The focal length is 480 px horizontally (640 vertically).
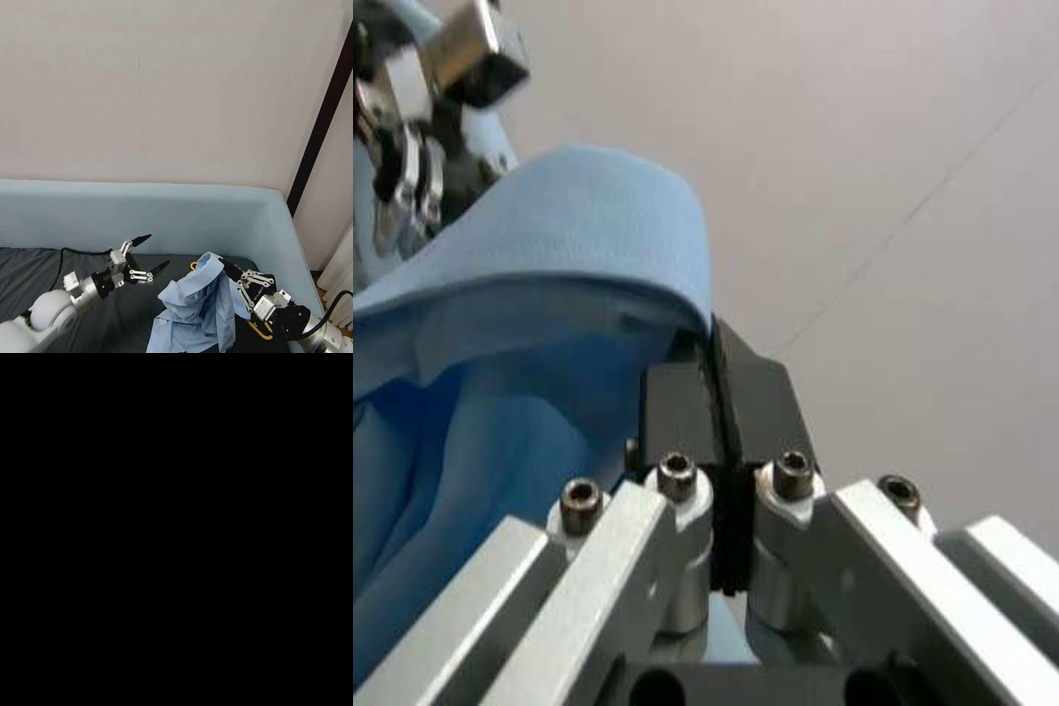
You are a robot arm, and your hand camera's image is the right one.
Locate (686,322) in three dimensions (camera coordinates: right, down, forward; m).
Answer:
(-0.006, -0.006, 0.134)

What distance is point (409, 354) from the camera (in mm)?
132

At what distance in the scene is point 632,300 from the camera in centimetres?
12.8

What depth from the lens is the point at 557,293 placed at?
0.410ft

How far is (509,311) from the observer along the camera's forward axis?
0.127 meters

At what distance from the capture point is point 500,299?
126 millimetres

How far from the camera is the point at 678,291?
129mm

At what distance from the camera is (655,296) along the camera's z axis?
12.8 cm

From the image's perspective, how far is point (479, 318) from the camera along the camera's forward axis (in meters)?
0.128

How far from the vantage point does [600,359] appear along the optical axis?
0.137m
